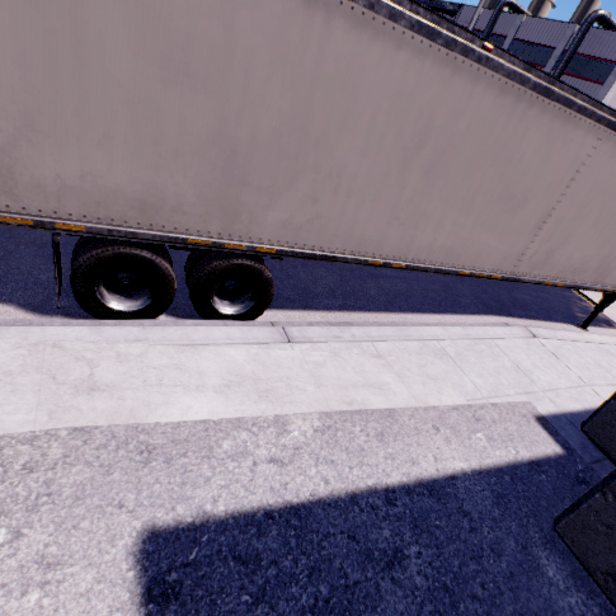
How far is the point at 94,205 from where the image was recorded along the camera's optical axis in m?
4.26

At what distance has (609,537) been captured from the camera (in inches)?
120

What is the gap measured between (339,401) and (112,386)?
2.19 metres

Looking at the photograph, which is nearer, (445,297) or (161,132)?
(161,132)

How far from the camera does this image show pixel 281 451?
3394 millimetres

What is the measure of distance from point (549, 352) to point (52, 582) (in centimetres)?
758

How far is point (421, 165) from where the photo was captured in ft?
17.1

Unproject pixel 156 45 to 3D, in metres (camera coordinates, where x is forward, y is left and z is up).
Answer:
(3.70, 1.24, 2.17)

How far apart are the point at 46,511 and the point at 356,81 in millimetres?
4534

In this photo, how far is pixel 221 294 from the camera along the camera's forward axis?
5602 millimetres

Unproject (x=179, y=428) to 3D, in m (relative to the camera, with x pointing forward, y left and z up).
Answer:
(3.29, 1.03, -0.99)

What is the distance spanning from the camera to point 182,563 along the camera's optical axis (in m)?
2.43

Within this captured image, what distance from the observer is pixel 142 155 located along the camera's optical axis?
163 inches

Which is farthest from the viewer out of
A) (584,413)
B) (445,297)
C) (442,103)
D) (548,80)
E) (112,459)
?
(445,297)

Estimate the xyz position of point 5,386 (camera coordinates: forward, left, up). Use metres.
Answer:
(3.20, 2.27, -0.61)

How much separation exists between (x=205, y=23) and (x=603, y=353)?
896cm

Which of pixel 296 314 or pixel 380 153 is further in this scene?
pixel 296 314

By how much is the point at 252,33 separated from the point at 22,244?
14.0 feet

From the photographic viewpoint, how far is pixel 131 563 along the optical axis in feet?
7.75

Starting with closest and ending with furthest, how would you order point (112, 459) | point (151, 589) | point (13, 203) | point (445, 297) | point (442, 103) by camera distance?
point (151, 589) → point (112, 459) → point (13, 203) → point (442, 103) → point (445, 297)

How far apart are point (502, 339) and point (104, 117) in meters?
6.45

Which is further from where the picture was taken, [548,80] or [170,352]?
[548,80]

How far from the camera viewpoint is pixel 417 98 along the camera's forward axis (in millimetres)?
4700
